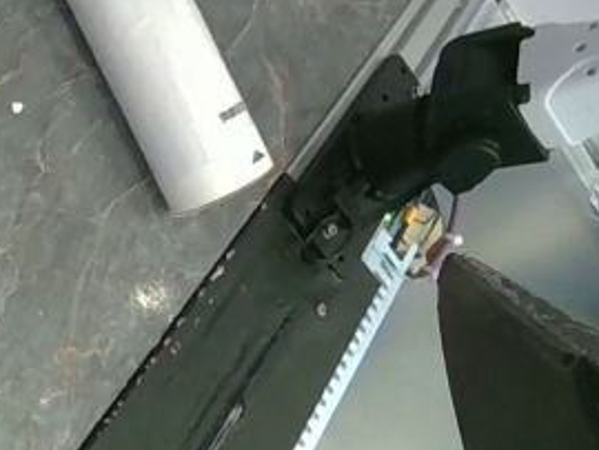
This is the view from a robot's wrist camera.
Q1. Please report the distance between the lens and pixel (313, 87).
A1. Maybe 25in.

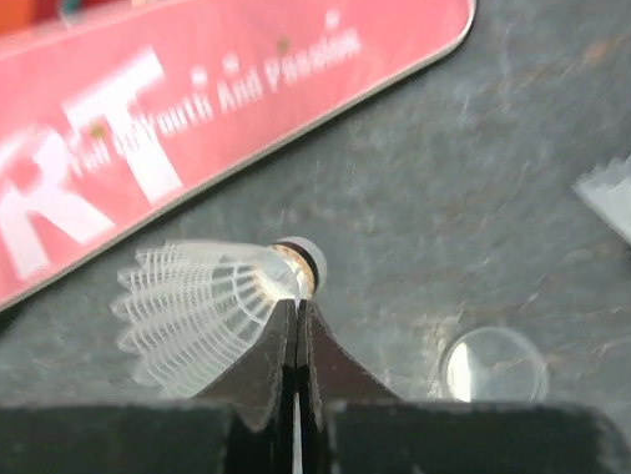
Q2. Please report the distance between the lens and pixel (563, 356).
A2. Maybe 13in.

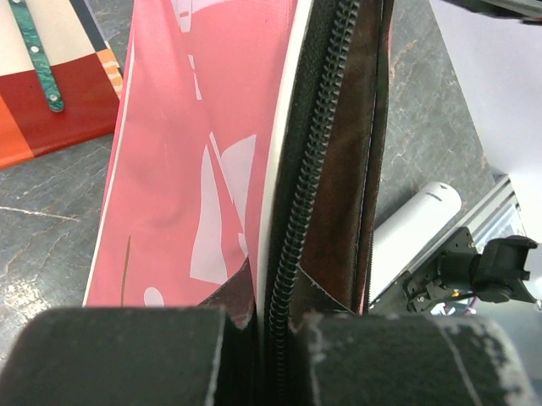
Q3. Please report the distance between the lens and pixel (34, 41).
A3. Maybe 12in.

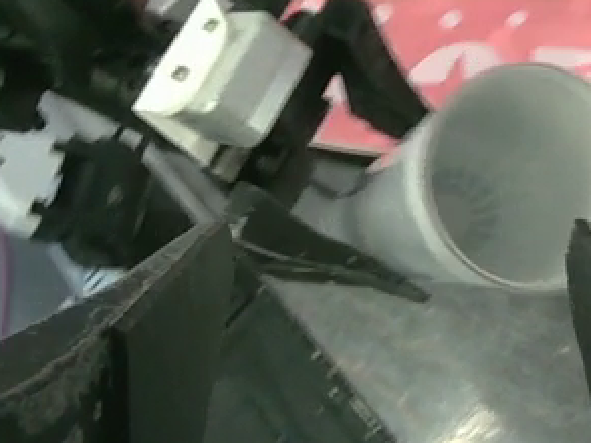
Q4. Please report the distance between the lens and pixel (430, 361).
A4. Maybe 22in.

